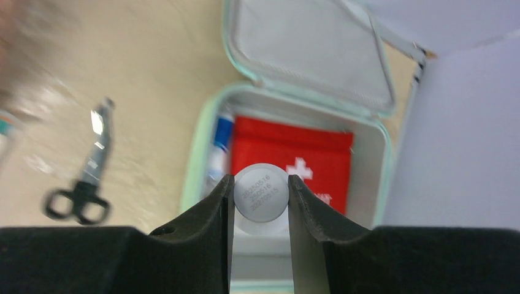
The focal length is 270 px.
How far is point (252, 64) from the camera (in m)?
0.28
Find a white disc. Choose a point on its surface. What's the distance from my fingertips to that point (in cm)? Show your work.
Where the fingertips would meet: at (262, 178), depth: about 15.0 cm
White disc: at (261, 191), depth: about 12.5 cm
Ahead = object depth - fingertip depth = 12.5 - 15.0 = -2.5 cm
Right of the fingertips: about 0.0 cm
Down from the fingertips: about 0.4 cm
Straight-line distance = sqrt(ahead^2 + right^2 + down^2) = sqrt((-2.5)^2 + 0.0^2 + 0.4^2) = 2.5 cm
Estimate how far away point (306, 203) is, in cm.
9.9
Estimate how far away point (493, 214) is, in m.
0.36
